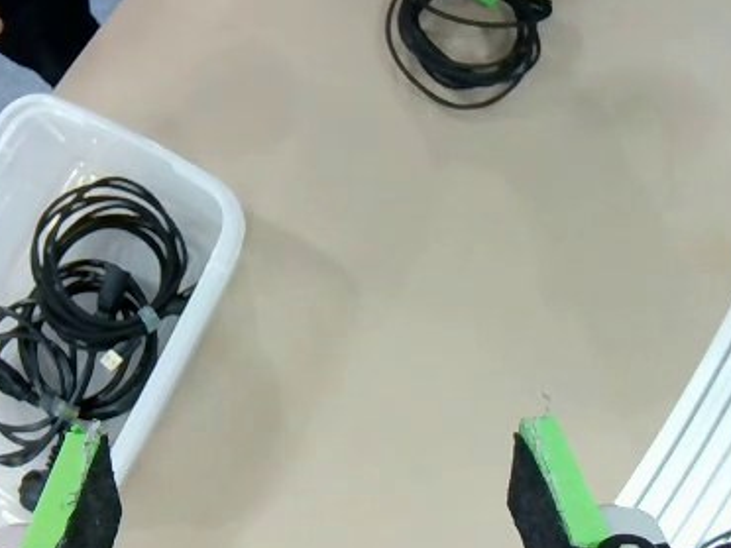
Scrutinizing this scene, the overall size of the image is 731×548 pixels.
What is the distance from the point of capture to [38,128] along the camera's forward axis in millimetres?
492

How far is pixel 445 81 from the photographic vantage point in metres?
0.566

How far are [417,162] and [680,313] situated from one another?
251 mm

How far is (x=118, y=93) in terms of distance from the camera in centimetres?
59.2

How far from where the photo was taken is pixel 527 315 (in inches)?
21.80

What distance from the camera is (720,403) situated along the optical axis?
0.680 metres

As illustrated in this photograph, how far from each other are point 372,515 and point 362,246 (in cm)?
21.3

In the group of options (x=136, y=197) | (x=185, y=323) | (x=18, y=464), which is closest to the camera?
(x=185, y=323)

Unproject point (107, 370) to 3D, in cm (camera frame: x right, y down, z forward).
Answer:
(-21.0, 8.0, 55.3)

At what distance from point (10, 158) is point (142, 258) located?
0.448ft

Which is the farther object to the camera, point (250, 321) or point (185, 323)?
point (250, 321)

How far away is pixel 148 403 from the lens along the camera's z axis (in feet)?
1.480

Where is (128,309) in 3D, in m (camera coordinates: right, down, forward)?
(-0.183, 0.028, 0.531)

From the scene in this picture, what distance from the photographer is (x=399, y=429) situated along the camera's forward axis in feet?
1.792

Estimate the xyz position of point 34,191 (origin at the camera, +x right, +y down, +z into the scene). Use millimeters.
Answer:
(-270, -67, 537)

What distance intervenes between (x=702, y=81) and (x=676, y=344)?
234mm

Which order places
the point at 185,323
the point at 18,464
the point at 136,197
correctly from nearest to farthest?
1. the point at 185,323
2. the point at 18,464
3. the point at 136,197

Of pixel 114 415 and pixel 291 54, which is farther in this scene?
pixel 291 54

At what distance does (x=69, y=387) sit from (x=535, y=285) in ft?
1.219

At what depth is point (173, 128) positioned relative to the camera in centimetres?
58.6

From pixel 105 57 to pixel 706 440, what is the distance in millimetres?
705

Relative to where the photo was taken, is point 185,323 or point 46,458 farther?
point 46,458

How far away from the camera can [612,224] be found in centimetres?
56.1
